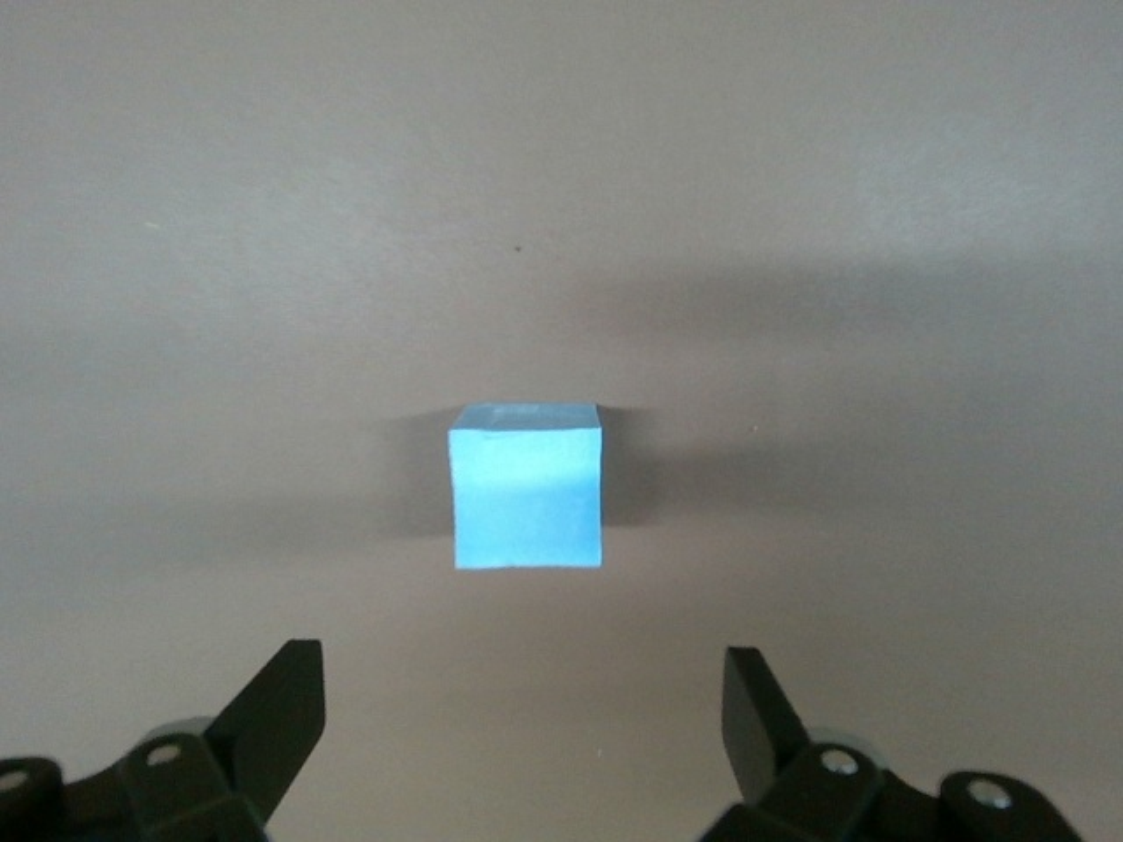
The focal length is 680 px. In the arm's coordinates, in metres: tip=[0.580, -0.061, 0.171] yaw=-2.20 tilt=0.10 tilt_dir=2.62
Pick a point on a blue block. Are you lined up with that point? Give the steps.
Blue block: at (525, 486)
Going straight down, the gripper lands at: (537, 535)
Gap right in the picture ≈ -0.005 m
Gap up in the picture ≈ 0.020 m
Picture right, in the arm's axes = (cos(yaw), sin(yaw)) = (cos(-2.20), sin(-2.20)) = (-0.589, -0.808)
Picture up, in the arm's axes = (-sin(yaw), cos(yaw)) = (0.808, -0.589)
Move = gap right × picture right + gap up × picture up = -0.005 × (-0.589, -0.808) + 0.020 × (0.808, -0.589) = (0.019, -0.008) m
New position = tip + move = (0.580, -0.061) + (0.019, -0.008) = (0.599, -0.069) m
Distance to move = √(0.019² + (-0.008)²) = 0.021 m
Lined up (within 0.02 m)? 0.021 ≥ 0.02, so no
